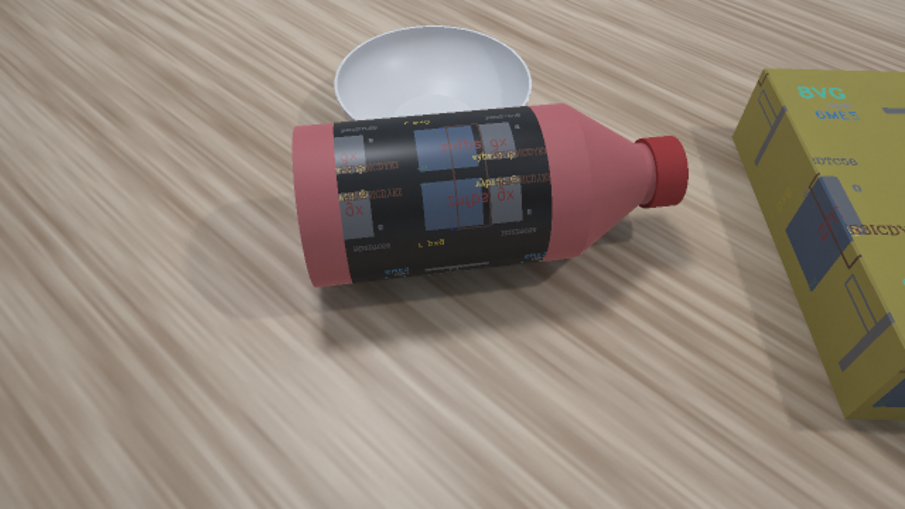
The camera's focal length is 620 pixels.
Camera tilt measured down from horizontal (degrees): 50°
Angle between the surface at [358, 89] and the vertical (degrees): 46°
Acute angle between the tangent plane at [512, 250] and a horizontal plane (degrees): 84°
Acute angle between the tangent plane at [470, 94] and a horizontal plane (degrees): 27°
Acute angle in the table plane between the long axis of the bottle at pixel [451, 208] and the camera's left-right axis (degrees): 9°
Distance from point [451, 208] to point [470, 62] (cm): 15 cm
